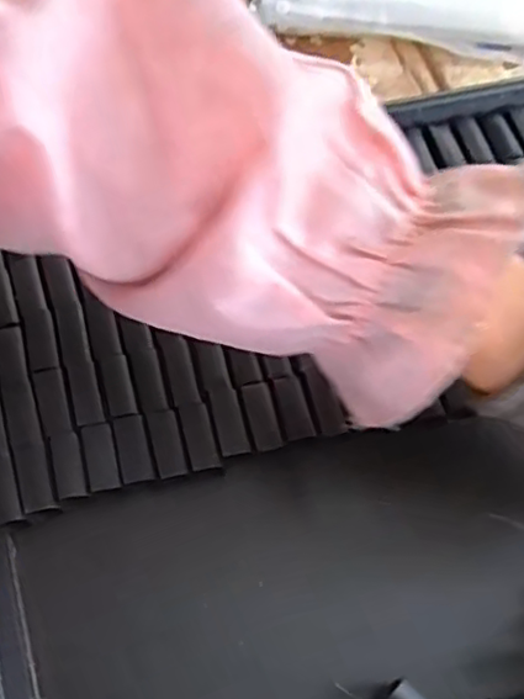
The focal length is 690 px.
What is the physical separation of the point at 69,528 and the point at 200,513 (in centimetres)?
5.8

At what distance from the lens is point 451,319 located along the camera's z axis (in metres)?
0.238

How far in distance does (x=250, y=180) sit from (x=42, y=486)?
0.153 metres

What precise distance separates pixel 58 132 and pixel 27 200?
23 millimetres

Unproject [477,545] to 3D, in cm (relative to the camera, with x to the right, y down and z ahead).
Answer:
(9.4, 8.9, 31.6)

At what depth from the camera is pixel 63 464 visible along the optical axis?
0.953 feet

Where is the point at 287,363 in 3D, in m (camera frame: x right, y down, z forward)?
(0.010, 0.009, 0.328)

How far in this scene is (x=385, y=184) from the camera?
25.3 cm

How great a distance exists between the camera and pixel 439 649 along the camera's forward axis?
28.9 cm

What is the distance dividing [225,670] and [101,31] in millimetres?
227

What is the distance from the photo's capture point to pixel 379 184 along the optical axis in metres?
0.252

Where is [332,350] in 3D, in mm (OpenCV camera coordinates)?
(24, 3, 268)

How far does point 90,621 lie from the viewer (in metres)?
0.269

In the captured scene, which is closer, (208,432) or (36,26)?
(36,26)

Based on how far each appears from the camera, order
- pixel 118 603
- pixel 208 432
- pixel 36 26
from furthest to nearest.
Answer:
pixel 208 432 → pixel 118 603 → pixel 36 26

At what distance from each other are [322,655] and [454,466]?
10.5 cm

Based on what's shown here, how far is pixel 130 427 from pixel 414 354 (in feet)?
0.413

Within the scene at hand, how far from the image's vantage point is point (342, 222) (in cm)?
24.6

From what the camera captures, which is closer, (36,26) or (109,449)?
(36,26)

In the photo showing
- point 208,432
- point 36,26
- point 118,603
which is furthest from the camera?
point 208,432

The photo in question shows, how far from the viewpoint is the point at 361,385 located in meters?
0.267

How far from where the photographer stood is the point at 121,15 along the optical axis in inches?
8.56
